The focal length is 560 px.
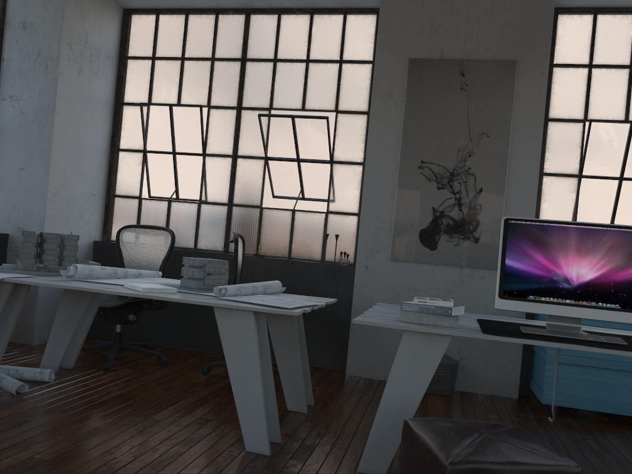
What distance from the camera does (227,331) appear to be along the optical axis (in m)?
2.70

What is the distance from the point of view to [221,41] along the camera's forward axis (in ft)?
17.3

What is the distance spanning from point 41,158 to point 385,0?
123 inches

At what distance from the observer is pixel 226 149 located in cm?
521

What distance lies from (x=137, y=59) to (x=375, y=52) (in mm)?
2313

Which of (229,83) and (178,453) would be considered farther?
(229,83)

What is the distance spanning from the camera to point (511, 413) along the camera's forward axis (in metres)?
3.81

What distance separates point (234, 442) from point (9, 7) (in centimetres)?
421

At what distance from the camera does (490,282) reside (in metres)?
4.35

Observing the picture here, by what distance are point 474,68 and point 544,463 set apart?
3.47 metres

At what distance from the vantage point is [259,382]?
264cm

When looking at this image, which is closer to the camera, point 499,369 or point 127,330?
point 499,369

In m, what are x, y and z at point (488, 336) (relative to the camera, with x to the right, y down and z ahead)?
(0.74, 0.43, 2.37)

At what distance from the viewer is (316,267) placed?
4.81m

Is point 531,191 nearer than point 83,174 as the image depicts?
Yes

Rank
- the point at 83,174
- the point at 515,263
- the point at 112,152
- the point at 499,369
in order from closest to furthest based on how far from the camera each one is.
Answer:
the point at 515,263, the point at 499,369, the point at 83,174, the point at 112,152

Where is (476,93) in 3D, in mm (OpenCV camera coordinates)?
(1265, -1130, 4424)

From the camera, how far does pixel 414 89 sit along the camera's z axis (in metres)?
4.53

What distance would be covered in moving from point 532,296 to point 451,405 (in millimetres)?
1443

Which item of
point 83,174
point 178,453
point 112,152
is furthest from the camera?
point 112,152

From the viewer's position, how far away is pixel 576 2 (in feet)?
14.8

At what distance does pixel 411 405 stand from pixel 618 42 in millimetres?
3701

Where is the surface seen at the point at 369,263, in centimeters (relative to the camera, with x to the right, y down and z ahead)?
(44, 21, 456)
